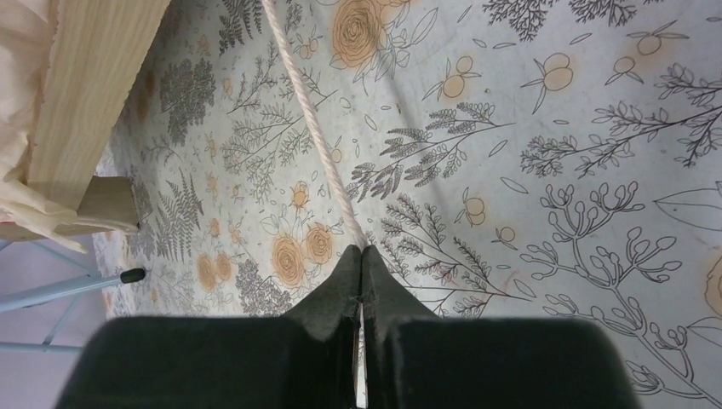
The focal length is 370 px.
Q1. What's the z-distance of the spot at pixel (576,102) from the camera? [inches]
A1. About 5.8 in from the camera.

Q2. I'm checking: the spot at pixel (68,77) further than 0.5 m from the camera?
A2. No

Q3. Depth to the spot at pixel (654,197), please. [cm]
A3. Approximately 13.4 cm.

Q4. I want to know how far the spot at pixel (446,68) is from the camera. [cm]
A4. It's 18.3 cm away.

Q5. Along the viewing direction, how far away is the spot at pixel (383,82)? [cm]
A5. That's 20.9 cm.

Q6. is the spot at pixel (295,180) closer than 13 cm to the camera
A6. No

